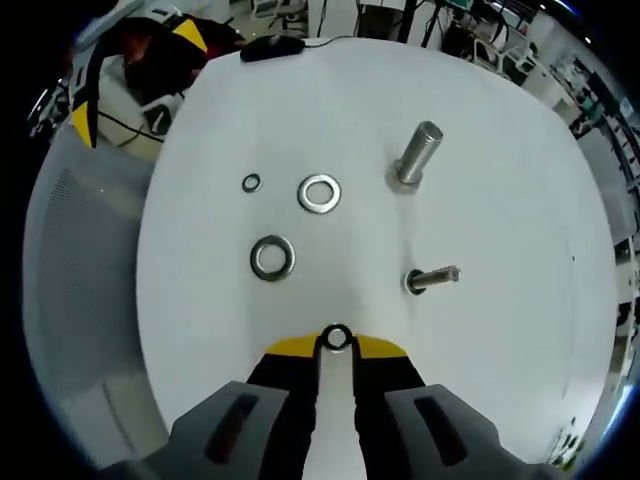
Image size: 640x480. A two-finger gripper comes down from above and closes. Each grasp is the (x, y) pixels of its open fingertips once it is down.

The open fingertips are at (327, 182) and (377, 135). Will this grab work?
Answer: No

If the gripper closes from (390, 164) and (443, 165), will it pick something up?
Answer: Yes

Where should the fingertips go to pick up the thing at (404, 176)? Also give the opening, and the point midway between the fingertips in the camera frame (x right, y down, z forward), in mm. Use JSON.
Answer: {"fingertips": [[392, 142], [438, 172]], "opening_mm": 41, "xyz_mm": [65, -64, 138]}

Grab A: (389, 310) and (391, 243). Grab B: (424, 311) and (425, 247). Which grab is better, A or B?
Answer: B

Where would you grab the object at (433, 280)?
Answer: [[427, 296], [431, 262]]

